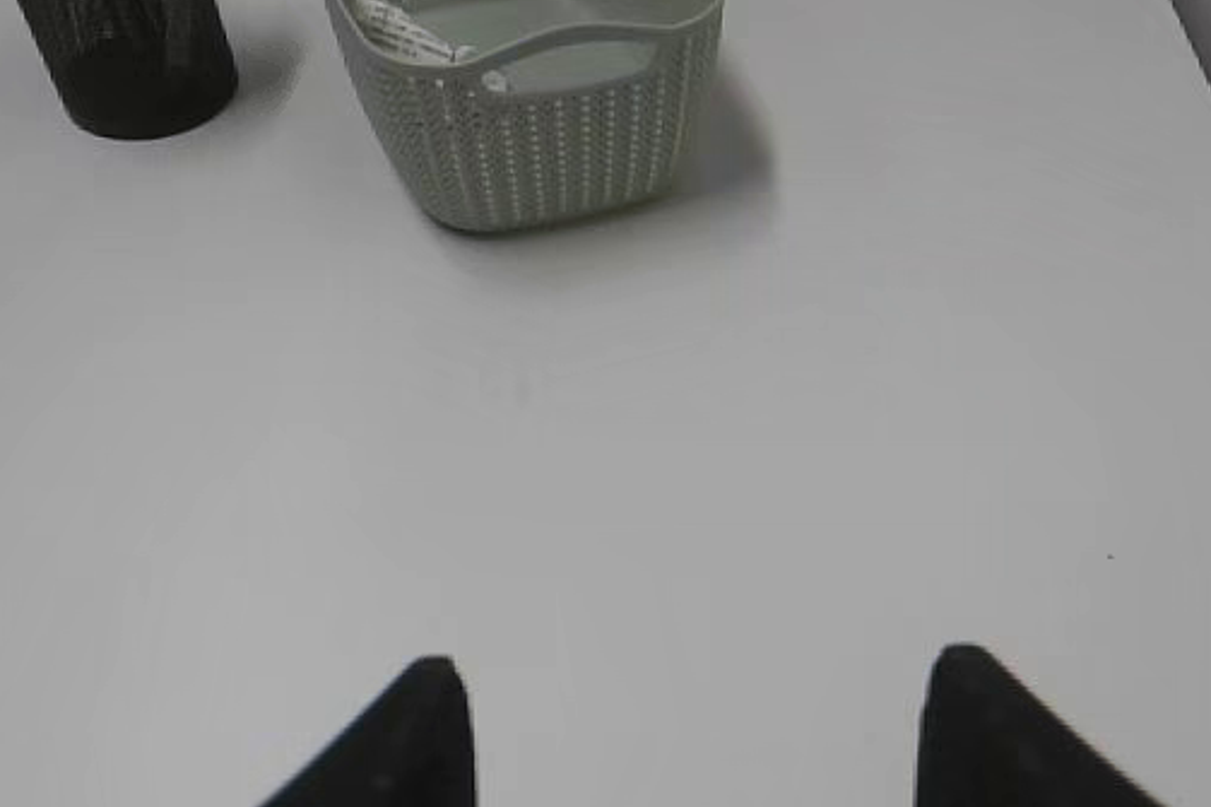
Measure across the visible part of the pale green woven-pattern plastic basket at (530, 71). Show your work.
Physical size ≈ 13.3 cm
Edge pixels: (359, 98), (699, 98)
Size in the image = 699 - 359 = 340 px
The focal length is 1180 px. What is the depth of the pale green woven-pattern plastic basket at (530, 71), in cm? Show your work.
Distance = focal length · physical size / size in the image = 1180 · 13.3 / 340 = 46.2 cm
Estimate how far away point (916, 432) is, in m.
0.438
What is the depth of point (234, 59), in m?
0.553
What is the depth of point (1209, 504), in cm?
42.1
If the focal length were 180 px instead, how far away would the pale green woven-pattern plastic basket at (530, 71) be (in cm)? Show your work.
Distance = focal length · physical size / size in the image = 180 · 13.3 / 340 = 7.0 cm
